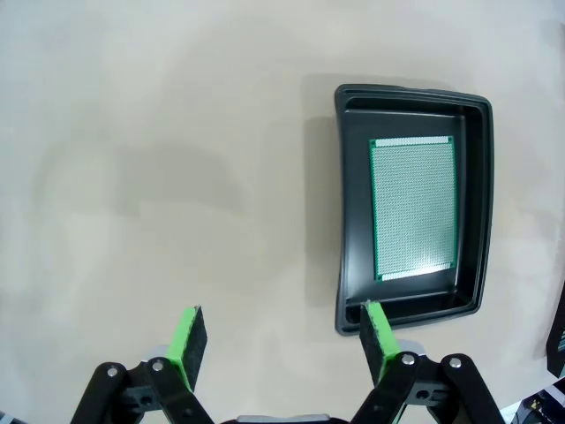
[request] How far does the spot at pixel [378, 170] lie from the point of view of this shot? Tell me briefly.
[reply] Around 10 inches.
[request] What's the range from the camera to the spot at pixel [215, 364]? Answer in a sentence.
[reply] The spot at pixel [215, 364] sits about 11 inches away.
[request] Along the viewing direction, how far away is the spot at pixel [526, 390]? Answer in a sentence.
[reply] It's 12 inches away.
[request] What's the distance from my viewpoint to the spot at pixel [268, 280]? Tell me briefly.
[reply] Approximately 10 inches.
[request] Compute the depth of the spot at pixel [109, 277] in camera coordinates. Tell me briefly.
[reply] Close to 10 inches.
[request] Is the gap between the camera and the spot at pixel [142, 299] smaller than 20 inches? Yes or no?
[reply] Yes
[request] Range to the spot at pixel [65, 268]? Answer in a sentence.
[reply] I'd say 10 inches.
